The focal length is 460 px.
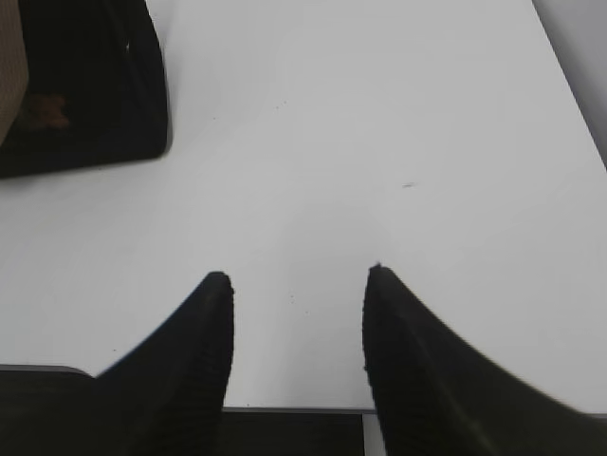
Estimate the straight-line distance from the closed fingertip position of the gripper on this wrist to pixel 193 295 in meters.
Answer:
0.031

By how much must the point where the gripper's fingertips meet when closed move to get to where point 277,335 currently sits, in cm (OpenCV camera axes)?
(-1.9, 6.4, 21.4)

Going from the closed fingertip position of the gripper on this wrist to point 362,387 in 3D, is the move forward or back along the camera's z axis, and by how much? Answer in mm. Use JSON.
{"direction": "forward", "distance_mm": 196}

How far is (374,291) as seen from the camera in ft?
0.346

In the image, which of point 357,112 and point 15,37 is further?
point 357,112

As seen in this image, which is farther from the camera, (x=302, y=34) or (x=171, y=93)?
(x=302, y=34)

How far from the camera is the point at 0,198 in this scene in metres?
0.394

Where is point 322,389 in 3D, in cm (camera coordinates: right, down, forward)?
(1.2, 12.1, 31.6)

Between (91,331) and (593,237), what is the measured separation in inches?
15.53

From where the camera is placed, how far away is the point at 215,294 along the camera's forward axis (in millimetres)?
102

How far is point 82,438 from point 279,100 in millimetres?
425

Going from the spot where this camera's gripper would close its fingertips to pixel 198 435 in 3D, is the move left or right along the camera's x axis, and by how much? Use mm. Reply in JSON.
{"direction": "left", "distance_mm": 18}

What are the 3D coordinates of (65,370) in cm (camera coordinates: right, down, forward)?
(-16.4, 10.9, 32.0)

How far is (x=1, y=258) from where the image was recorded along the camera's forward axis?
0.364m

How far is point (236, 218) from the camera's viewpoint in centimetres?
38.7

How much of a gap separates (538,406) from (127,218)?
0.367 meters

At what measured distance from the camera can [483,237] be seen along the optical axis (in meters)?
0.380

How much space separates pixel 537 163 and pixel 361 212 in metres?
0.169

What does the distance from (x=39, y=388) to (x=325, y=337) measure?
196mm

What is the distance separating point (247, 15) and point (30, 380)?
41.4 cm

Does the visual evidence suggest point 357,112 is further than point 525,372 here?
Yes

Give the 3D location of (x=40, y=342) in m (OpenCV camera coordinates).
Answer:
(-0.187, 0.093, 0.331)

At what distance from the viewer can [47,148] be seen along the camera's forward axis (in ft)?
1.259

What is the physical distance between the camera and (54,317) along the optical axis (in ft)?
1.116

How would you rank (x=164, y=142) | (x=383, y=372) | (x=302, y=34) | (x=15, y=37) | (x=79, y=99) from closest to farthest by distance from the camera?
(x=383, y=372)
(x=15, y=37)
(x=79, y=99)
(x=164, y=142)
(x=302, y=34)

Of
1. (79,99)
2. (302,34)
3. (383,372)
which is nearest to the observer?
(383,372)

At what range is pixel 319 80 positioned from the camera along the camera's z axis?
0.476 metres
